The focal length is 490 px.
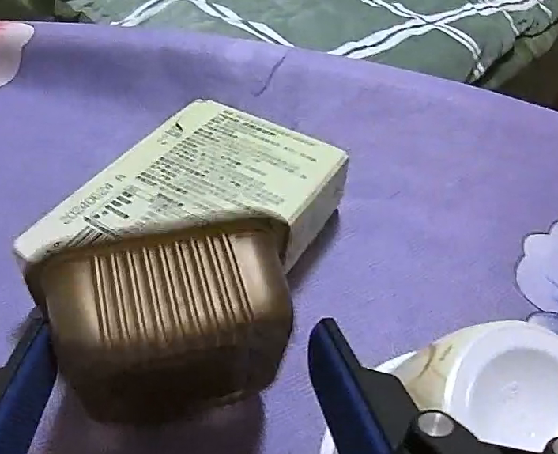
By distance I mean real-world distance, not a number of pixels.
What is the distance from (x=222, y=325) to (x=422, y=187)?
0.486 ft

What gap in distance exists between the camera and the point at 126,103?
0.253 metres

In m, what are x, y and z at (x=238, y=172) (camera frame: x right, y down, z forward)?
(-0.015, -0.021, 0.184)

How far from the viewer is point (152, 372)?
104 mm

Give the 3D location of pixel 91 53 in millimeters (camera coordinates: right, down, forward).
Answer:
(-110, -105, 264)

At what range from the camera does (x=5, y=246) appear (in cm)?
18.5

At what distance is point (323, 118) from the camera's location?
24.3cm

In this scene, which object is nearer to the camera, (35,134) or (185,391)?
(185,391)

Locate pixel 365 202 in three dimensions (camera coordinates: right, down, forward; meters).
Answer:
(0.039, -0.011, 0.217)

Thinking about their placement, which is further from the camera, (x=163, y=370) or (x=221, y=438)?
(x=221, y=438)

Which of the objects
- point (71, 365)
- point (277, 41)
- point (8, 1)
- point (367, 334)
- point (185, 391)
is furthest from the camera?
point (8, 1)

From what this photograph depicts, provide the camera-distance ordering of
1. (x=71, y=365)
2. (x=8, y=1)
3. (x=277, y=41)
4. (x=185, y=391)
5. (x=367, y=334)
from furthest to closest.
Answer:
(x=8, y=1), (x=277, y=41), (x=367, y=334), (x=185, y=391), (x=71, y=365)

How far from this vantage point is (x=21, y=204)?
202 mm

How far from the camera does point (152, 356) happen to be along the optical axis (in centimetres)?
10.1

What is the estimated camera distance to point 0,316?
162mm

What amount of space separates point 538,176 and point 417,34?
569mm

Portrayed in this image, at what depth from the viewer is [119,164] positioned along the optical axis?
18.1 cm

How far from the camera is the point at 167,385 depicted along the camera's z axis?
0.112 meters

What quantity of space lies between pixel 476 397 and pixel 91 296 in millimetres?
96

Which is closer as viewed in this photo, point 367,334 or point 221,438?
point 221,438

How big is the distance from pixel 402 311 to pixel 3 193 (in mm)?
187

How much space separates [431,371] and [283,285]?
45 millimetres

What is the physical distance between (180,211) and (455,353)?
102 mm
